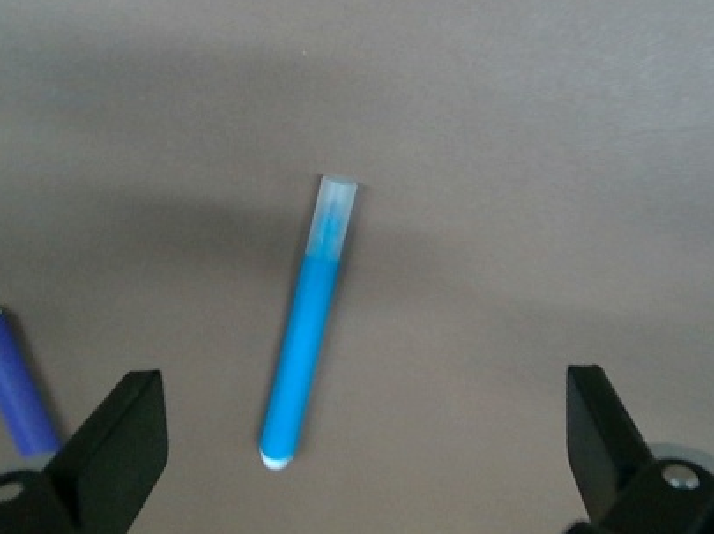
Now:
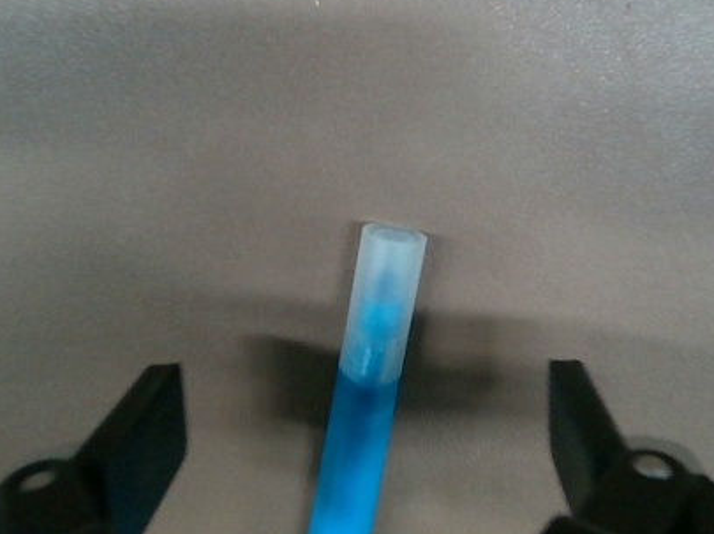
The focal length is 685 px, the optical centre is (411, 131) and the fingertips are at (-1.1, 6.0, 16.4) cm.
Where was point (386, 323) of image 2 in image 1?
[333, 229]
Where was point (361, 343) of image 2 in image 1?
[318, 239]
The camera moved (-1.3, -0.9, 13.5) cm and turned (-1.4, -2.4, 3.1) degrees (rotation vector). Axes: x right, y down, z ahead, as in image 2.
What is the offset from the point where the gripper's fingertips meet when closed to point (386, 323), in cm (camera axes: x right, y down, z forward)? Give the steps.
Same point in image 1: (333, 229)
Lens distortion: small
With the camera's turn undone = (333, 229) rotated by (1.4, 2.4, -3.1) degrees = (367, 215)
Disparity in y = 215 - 323 = -108 px
Pixels from centre = 215 - 131 = 84 px
Depth = (focal length * move down - pixels from centre * move ahead) / disparity = (685 * (-0.9) - 84 * 13.5) / (-108) = (-616.5 - 1134) / (-108) = -1750.5 / (-108) = 16.2 cm
Right of the camera = (x - centre x) * depth / focal length = (386 - 411) * 16.2 / 685 = -0.6 cm
Down from the camera = (y - centre y) * depth / focal length = (323 - 131) * 16.2 / 685 = 4.5 cm
From the fingertips = (right, down, depth) - fingertips = (-0.6, 4.5, 16.2) - (-1.1, 6.0, 16.4) = (0.5, -1.5, -0.2) cm
If I closed now, would that point be between the fingertips? maybe
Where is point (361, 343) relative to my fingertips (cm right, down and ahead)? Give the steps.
Same point in image 1: (318, 239)
Lens distortion: small
With the camera's turn undone = (318, 239) rotated by (1.4, 2.4, -3.1) degrees = (353, 226)
Disparity in y = 226 - 343 = -117 px
Pixels from centre = 226 - 131 = 95 px
Depth = (focal length * move down - pixels from centre * move ahead) / disparity = (685 * (-0.9) - 95 * 13.5) / (-117) = (-616.5 - 1282.5) / (-117) = -1899 / (-117) = 16.2 cm
Right of the camera = (x - centre x) * depth / focal length = (361 - 411) * 16.2 / 685 = -1.2 cm
Down from the camera = (y - centre y) * depth / focal length = (343 - 131) * 16.2 / 685 = 5.0 cm
From the fingertips = (right, down, depth) - fingertips = (-1.2, 5.0, 16.2) - (-1.1, 6.0, 16.4) = (-0.1, -1.0, -0.2) cm
If I closed now, would that point be between the fingertips? yes
